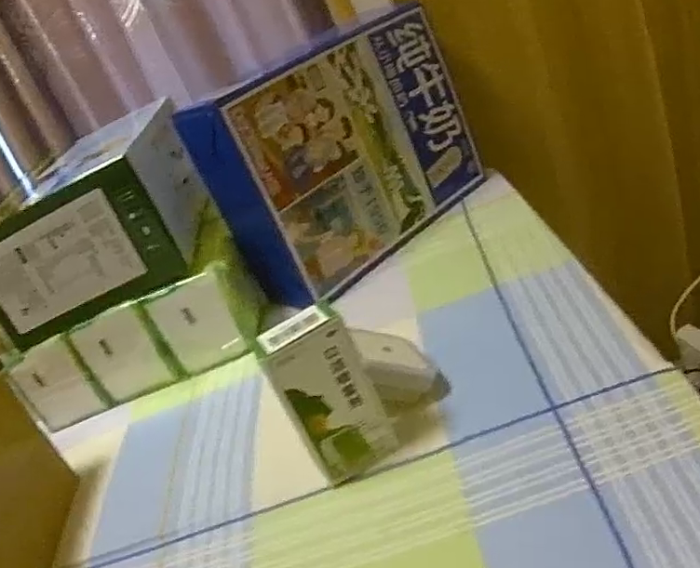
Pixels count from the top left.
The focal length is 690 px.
Q: how far away is point (x=53, y=223) from the camera in this shot
(A) 101.0 cm
(B) 59.7 cm
(C) 289.5 cm
(D) 171.0 cm
A: B
Q: Tell me the distance from the viewpoint to point (x=429, y=86).
(A) 73.9 cm
(B) 157.1 cm
A: A
Q: Would you say point (x=376, y=455) sits under 69 cm away from the camera?
(A) Yes
(B) No
A: A
Q: Determine whether point (x=208, y=70) is positioned at a distance of less than 380 cm from the camera.
(A) No
(B) Yes
A: B
Q: Camera-to-point (x=588, y=567) range?
(A) 48.8 cm
(B) 15.9 cm
(C) 33.6 cm
(D) 23.1 cm
A: C
Q: What's the distance to point (x=169, y=210) from the camera position?
(A) 63.9 cm
(B) 38.4 cm
(C) 106.4 cm
A: A
Q: How far would I have to move to get from point (x=53, y=223) to point (x=588, y=567) in a straight line?
(A) 51.9 cm
(B) 23.8 cm
A: A
